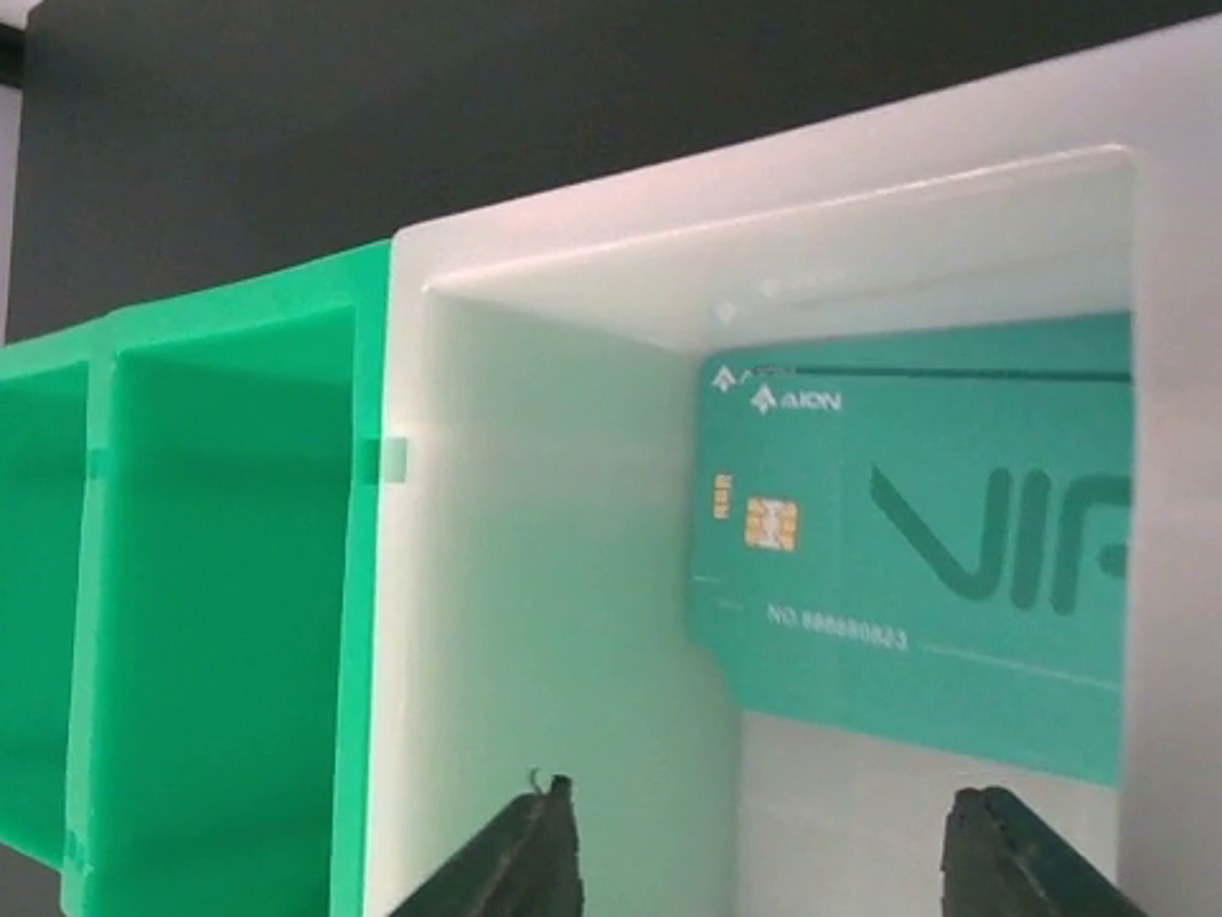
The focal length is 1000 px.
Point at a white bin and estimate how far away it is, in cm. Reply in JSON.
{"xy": [763, 890], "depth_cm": 19.5}
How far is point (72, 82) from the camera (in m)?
0.500
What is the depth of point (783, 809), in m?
0.193
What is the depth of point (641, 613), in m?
0.178
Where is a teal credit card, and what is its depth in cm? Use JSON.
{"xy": [910, 567], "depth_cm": 15.7}
